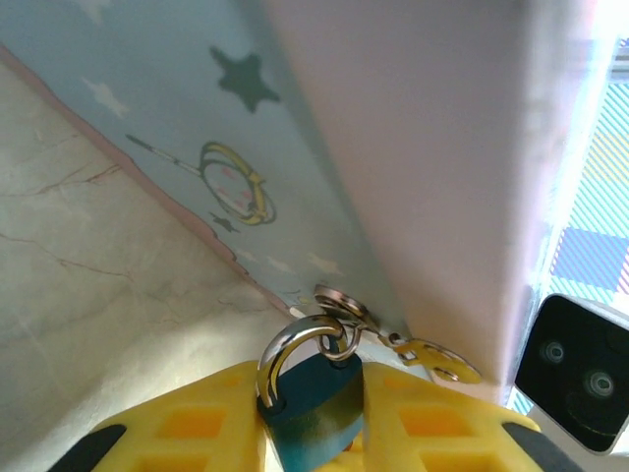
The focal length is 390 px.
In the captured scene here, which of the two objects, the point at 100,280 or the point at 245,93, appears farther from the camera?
the point at 100,280

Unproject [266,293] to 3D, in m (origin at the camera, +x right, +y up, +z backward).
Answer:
(-0.013, -0.018, -0.122)

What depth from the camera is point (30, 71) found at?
61 mm

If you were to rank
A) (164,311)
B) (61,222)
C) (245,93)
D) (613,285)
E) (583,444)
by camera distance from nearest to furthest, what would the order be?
1. (245,93)
2. (61,222)
3. (164,311)
4. (583,444)
5. (613,285)

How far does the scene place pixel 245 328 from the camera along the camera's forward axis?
0.125 meters

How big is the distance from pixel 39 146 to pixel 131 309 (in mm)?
40

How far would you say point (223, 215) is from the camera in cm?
7.9

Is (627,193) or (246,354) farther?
(627,193)

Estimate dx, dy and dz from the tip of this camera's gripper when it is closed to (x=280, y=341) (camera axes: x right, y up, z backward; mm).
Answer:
(-7, 13, 12)

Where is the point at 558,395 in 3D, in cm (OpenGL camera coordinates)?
(8.8, -5.6, -13.5)

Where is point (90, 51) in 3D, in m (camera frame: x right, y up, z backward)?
(-0.028, 0.024, -0.049)

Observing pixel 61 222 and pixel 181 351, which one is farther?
pixel 181 351

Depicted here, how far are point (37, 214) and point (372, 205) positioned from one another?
0.059 meters

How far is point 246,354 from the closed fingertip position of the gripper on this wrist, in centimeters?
4.2

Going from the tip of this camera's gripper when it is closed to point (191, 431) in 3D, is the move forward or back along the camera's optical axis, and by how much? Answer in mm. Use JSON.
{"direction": "back", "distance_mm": 22}

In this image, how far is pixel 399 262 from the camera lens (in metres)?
0.060

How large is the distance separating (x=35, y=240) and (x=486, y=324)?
0.263 feet

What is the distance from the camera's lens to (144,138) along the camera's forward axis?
0.064 metres

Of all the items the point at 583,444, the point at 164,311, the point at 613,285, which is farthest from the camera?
the point at 613,285

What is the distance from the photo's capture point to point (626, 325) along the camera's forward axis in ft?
0.408

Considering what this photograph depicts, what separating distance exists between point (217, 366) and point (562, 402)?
0.390 ft

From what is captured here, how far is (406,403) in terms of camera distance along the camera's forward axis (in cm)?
7.0

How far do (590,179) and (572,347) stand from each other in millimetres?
658

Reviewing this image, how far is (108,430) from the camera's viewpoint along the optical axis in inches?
2.43

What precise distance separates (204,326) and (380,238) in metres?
0.070

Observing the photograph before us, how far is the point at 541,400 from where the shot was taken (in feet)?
0.458

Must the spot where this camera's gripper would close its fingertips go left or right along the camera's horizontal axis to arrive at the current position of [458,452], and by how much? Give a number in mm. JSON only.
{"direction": "right", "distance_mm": 22}
